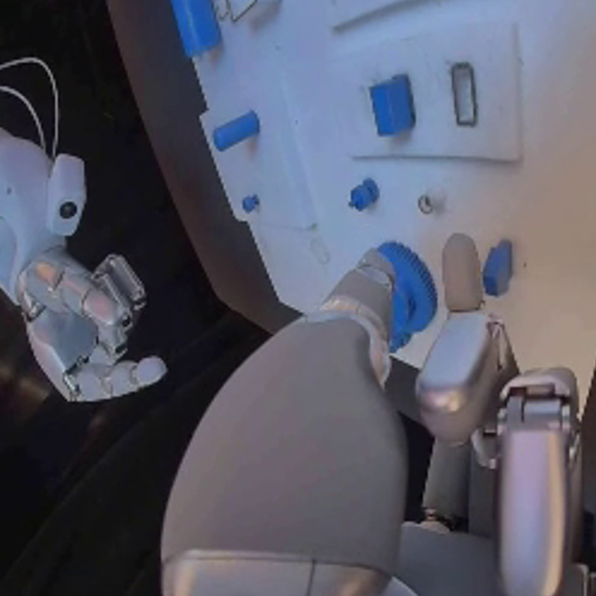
(1) Find the distance between the surface at (207, 198) and the camera. Use metres. Number only.
Solution: 0.515
(2) How far is the surface at (373, 171) located from the surface at (210, 349) in metres? Number only.
Solution: 0.825
(3) The surface at (155, 496) — depth in metres? Number only.
Solution: 0.685
(4) depth of the surface at (373, 171)
Use metres. Number only.
Solution: 0.216
(5) Where along the depth axis is the surface at (546, 10), counting from the camera in metres? Number only.
Solution: 0.090
(6) Straight-line distance, the surface at (207, 198) to the surface at (207, 344) in metres? Number only.
Solution: 0.534
(7) Tell me whether the surface at (207, 344) is closer to the camera than the surface at (229, 118). Return a boolean.
Solution: False
(8) Measure the straight-line distance from the surface at (546, 10) to the surface at (229, 118). Use metres. Number only.
Solution: 0.282
